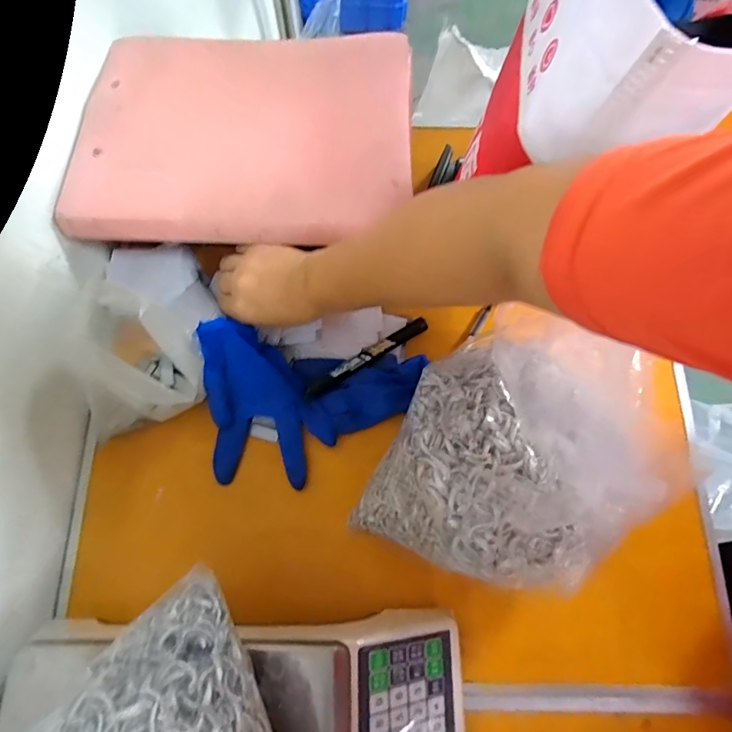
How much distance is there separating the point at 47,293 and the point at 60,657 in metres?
0.302

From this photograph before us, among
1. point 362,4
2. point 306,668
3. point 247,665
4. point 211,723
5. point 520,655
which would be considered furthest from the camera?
point 362,4

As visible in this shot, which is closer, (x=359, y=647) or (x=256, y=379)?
(x=359, y=647)

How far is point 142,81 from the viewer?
45.6 cm

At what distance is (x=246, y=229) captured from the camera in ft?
1.331

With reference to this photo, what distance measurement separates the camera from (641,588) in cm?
42.1

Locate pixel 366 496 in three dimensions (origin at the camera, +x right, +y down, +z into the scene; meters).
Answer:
(0.000, 0.121, 0.417)

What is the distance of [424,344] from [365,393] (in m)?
0.085

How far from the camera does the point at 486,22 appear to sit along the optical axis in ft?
4.565

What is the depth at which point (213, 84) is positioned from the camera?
453 millimetres

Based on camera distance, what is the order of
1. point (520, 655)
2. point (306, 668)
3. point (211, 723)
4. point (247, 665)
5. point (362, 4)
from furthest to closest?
point (362, 4), point (520, 655), point (306, 668), point (247, 665), point (211, 723)

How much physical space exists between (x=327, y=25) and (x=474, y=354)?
55.71 inches

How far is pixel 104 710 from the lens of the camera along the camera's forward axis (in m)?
0.224

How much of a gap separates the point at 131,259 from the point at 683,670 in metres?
0.655

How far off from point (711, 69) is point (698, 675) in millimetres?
464

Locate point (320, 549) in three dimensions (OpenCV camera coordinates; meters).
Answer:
(-0.044, 0.176, 0.431)

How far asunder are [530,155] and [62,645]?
1.503 ft

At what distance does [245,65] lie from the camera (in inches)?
18.02

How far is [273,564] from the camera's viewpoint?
42.0 centimetres

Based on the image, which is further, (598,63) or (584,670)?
(584,670)

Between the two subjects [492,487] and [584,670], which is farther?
[584,670]

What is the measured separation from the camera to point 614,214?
7.19 inches

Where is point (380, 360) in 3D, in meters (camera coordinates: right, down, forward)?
(0.015, -0.006, 0.457)
